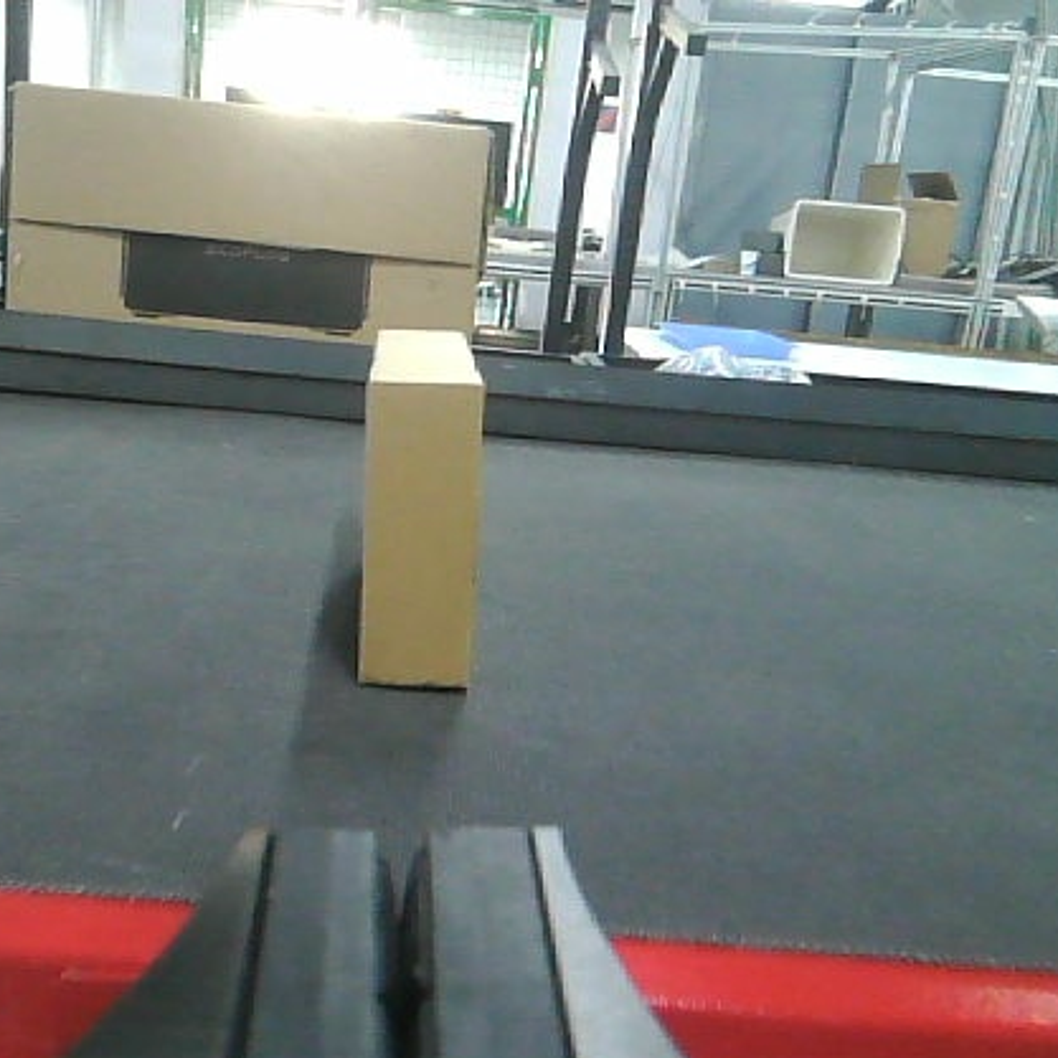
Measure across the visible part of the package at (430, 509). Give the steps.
Actual span ≈ 5.3 cm
Opposite edges: (365, 507), (481, 511)
Span in the image = sqrt((481 - 365)^2 + (511 - 507)^2) = 116 px
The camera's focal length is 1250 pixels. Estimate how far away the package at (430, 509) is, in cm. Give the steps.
Distance from the camera = focal length * actual span / span in the image = 1250 * 5.3 / 116 = 57.1 cm
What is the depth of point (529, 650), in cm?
68.6
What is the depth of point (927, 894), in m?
0.46
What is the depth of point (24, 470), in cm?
96.0
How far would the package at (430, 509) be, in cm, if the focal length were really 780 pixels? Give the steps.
Distance from the camera = focal length * actual span / span in the image = 780 * 5.3 / 116 = 35.6 cm
